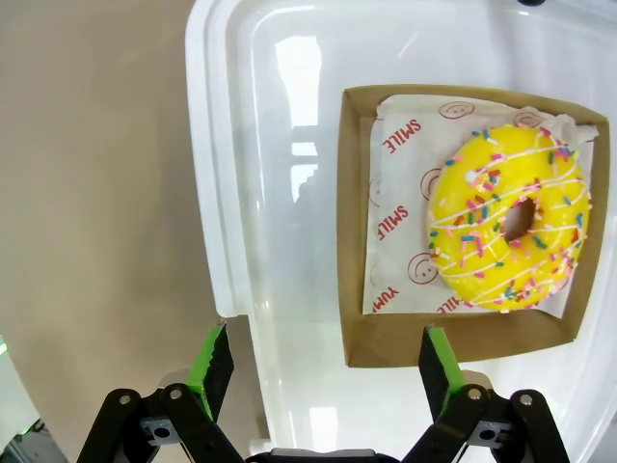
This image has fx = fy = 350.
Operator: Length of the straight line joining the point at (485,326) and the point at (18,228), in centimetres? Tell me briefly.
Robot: Taking depth into account, the point at (485,326) and the point at (18,228) are 33.6 centimetres apart.
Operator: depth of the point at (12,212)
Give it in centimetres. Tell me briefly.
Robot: The estimated depth of the point at (12,212) from the camera is 20.1 centimetres.
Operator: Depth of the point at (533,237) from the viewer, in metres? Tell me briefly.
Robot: The estimated depth of the point at (533,237) from the camera is 0.150 metres.
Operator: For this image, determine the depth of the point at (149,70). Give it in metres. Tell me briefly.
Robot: The estimated depth of the point at (149,70) from the camera is 0.171 metres.
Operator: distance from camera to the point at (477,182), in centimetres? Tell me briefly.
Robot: The distance from the camera to the point at (477,182) is 13.8 centimetres.
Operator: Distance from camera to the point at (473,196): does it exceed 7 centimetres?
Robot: yes
